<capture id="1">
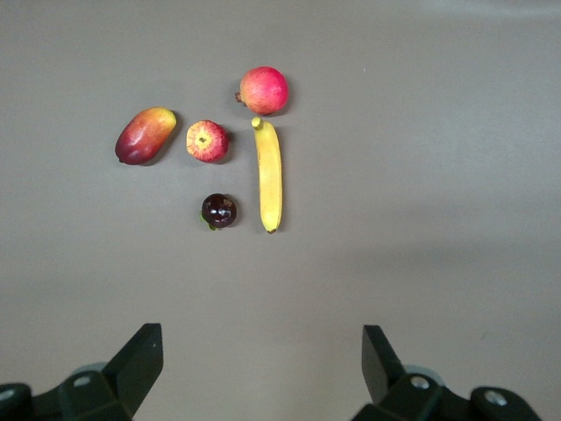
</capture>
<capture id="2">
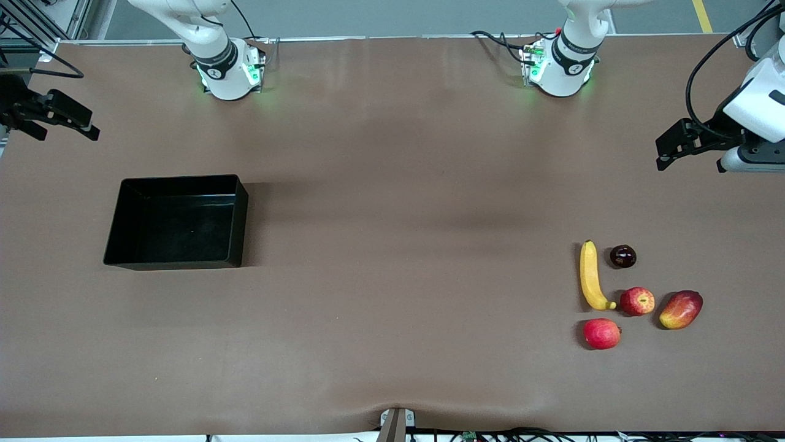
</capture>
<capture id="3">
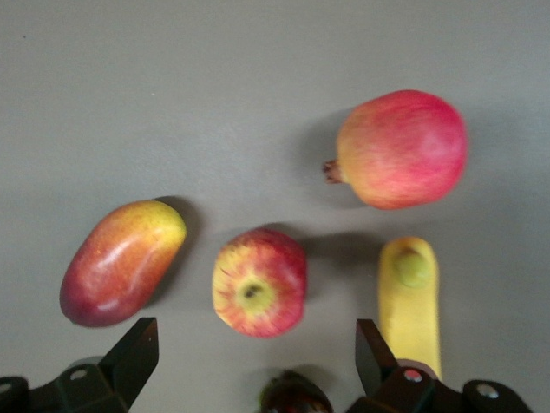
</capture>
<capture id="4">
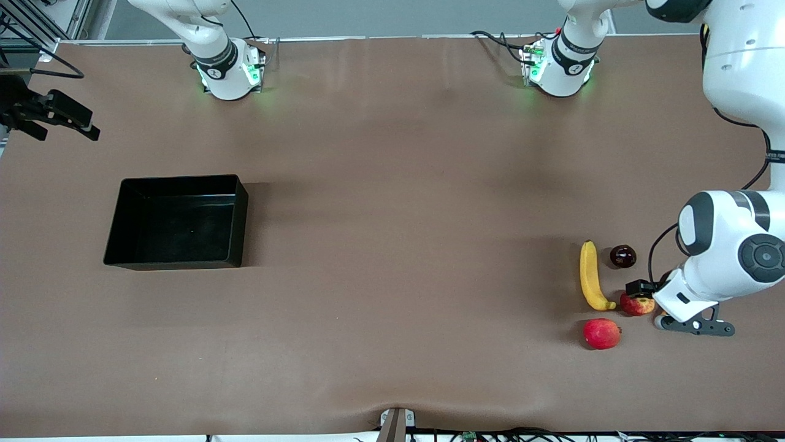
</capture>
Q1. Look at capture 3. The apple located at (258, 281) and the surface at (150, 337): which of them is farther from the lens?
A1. The apple located at (258, 281).

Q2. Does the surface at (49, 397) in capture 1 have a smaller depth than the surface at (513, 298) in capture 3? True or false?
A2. True.

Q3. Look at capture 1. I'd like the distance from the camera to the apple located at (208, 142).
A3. ~55 cm.

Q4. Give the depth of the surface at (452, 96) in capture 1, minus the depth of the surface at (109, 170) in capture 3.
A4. 30 cm.

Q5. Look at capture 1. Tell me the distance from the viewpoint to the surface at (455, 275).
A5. ~61 cm.

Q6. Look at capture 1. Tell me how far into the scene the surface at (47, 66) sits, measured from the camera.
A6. ~62 cm.

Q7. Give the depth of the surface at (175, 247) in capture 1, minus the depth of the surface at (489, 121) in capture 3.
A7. 40 cm.

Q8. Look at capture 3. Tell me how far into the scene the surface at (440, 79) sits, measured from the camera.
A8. ~24 cm.

